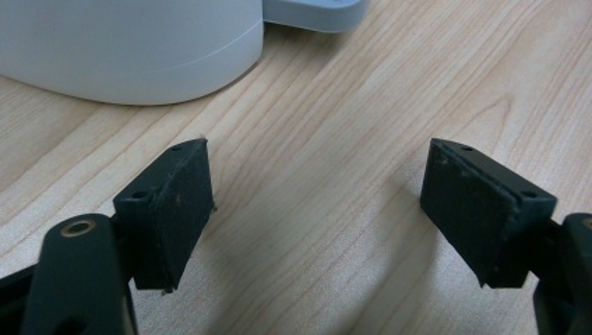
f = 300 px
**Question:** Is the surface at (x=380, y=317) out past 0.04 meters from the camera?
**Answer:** yes

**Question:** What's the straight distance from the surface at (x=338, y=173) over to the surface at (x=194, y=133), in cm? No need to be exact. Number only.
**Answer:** 6

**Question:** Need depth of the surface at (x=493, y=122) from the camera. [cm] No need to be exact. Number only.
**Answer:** 12

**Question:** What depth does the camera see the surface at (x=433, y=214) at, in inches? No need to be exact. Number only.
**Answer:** 4

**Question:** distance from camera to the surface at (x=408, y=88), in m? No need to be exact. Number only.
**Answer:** 0.12

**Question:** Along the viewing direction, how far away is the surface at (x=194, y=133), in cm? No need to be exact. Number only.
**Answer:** 11

